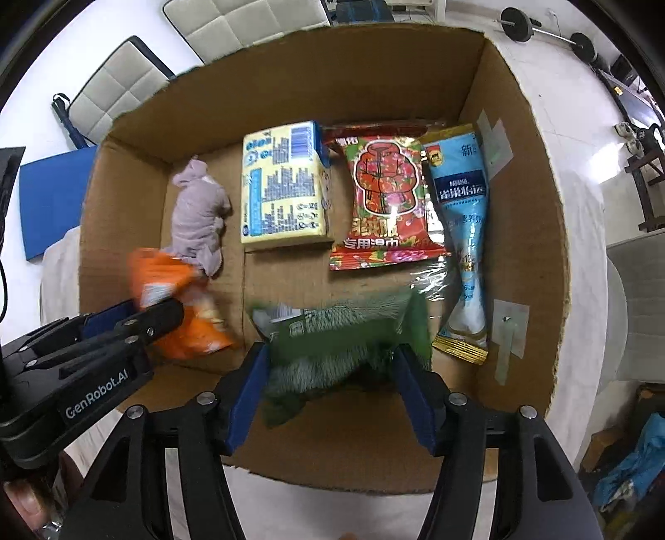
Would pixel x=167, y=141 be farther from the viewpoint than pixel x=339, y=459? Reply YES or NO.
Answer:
YES
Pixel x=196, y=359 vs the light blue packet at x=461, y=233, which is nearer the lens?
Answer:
the light blue packet at x=461, y=233
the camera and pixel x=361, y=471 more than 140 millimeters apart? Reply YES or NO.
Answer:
NO
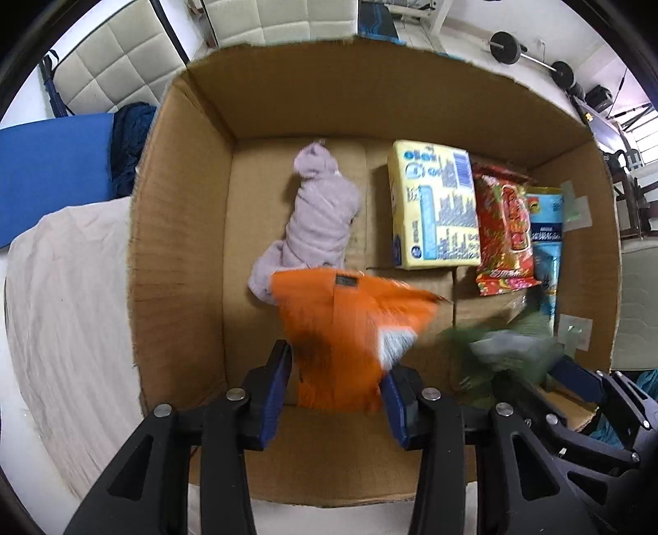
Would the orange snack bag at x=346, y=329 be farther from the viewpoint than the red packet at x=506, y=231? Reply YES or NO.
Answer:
NO
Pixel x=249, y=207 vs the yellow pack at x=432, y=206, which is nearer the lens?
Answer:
the yellow pack at x=432, y=206
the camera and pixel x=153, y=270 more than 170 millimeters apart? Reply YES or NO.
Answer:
NO
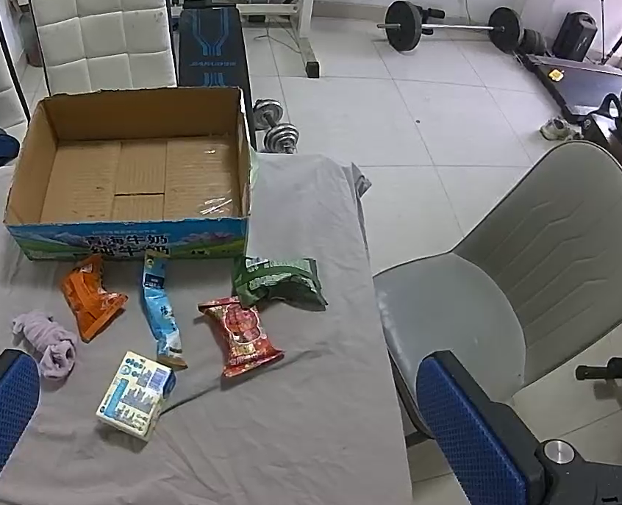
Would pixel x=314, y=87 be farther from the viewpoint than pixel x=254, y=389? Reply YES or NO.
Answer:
YES
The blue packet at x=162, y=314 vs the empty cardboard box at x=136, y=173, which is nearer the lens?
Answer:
the blue packet
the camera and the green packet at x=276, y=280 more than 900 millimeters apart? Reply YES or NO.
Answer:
NO
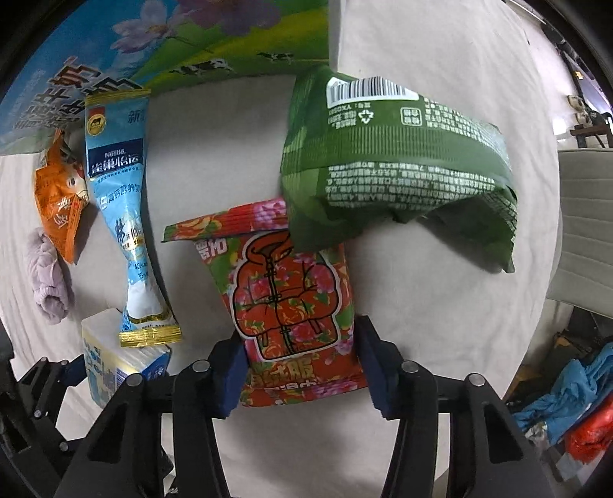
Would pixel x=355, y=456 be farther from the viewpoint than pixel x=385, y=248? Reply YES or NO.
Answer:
YES
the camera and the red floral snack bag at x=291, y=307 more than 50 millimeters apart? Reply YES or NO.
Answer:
YES
